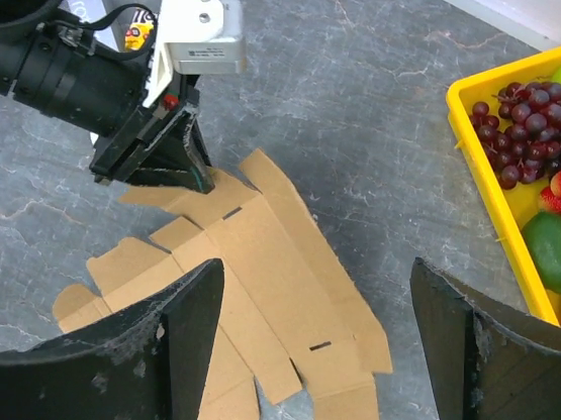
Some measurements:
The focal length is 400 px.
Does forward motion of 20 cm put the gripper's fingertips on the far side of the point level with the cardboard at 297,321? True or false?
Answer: true
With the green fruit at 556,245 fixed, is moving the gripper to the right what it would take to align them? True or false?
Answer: true
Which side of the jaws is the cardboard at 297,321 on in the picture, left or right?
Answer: left
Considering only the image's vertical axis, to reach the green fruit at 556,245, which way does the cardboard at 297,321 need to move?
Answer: up
